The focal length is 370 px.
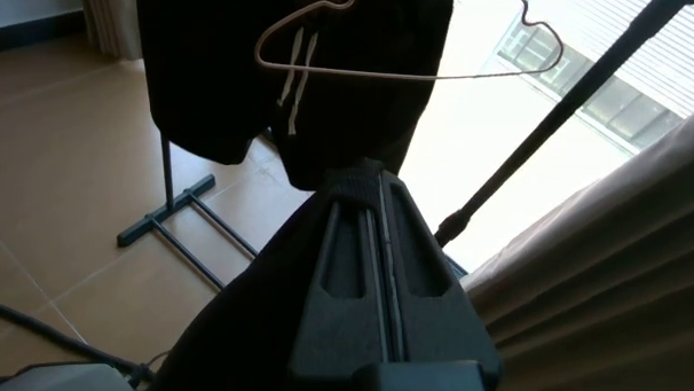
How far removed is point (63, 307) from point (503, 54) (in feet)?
4.531

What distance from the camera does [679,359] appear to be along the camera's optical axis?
0.768 m

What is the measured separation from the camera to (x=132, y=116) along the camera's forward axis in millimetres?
1474

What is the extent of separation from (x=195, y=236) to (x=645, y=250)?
48.23 inches

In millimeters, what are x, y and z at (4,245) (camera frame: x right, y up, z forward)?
(-1017, -150, 1075)

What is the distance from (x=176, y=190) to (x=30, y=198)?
438mm

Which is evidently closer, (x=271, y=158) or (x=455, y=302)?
(x=455, y=302)

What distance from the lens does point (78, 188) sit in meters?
1.241

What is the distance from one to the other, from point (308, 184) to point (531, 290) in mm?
593

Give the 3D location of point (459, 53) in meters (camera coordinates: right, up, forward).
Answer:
(0.306, 0.387, 1.014)

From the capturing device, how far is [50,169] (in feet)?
4.100

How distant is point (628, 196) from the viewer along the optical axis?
2.162ft

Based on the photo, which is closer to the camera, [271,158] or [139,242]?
[139,242]

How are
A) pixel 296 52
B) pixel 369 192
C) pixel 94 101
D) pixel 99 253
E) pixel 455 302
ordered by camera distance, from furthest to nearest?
pixel 94 101 > pixel 99 253 > pixel 296 52 > pixel 369 192 > pixel 455 302

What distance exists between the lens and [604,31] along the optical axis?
77.0cm

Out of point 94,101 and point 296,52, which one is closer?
point 296,52

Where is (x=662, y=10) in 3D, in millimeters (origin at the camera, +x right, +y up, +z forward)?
(254, 149, 301)

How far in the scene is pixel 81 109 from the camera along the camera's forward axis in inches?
56.01

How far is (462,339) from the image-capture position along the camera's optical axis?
0.076 meters

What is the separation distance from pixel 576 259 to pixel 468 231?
53.3 cm

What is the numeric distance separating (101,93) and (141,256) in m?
0.767

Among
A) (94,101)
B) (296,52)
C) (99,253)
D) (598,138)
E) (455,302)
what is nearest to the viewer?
(455,302)

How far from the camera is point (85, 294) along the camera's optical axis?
3.518 ft
